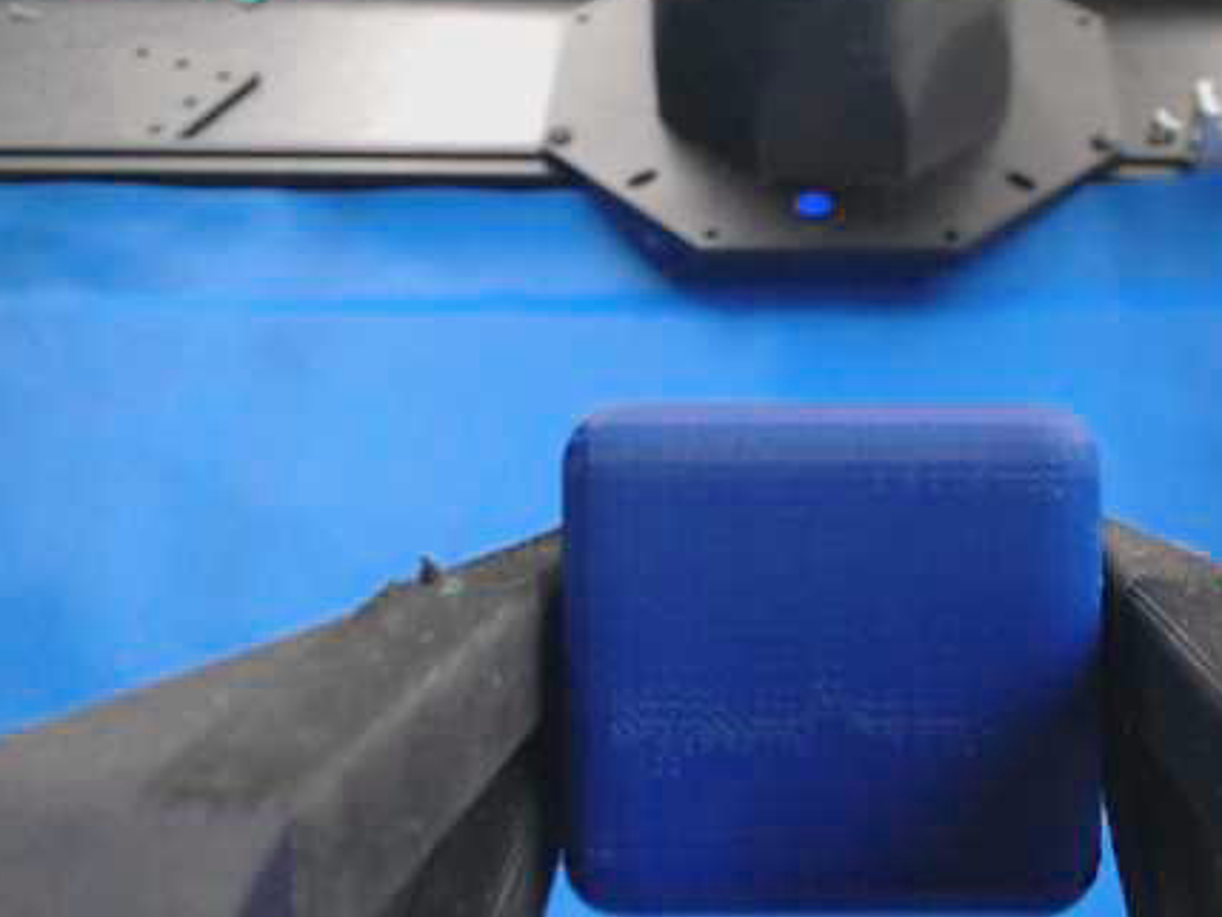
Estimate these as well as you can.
lens-to-block distance ... 143 mm
the block width, estimated ... 42 mm
camera depth of the black frame rail ... 699 mm
